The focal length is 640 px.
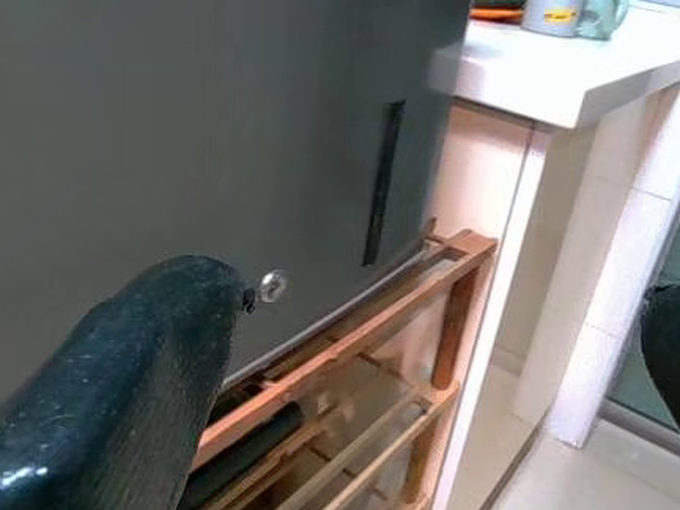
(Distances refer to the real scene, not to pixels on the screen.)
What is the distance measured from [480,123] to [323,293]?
0.774 feet

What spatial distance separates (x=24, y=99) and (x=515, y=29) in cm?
74.2

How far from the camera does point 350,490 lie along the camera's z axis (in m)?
0.556

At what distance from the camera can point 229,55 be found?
268mm

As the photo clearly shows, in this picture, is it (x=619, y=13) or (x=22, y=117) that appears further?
(x=619, y=13)

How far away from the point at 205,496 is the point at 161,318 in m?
0.446

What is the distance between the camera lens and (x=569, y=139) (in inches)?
22.19

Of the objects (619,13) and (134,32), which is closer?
(134,32)

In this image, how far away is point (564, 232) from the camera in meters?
0.707

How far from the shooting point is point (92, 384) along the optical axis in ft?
0.209

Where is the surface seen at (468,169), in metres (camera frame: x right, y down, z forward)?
(0.117, -0.078, 0.570)

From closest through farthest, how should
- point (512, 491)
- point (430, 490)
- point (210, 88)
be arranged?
1. point (210, 88)
2. point (430, 490)
3. point (512, 491)

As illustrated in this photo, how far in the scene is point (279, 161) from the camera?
0.318 metres

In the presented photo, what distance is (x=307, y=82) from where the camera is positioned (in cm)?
31.3

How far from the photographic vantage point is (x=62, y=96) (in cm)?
22.0

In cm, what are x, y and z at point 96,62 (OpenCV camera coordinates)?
(-8.3, -6.6, 22.5)

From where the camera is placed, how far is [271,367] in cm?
39.0

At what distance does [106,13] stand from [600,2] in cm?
77.0

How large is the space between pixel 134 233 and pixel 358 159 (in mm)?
154

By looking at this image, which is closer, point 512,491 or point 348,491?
point 348,491

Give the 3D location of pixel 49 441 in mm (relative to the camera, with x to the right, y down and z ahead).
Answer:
(-25, 16, 59)

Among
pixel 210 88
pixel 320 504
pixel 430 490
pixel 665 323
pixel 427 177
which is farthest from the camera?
pixel 430 490

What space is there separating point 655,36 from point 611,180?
23.1 centimetres
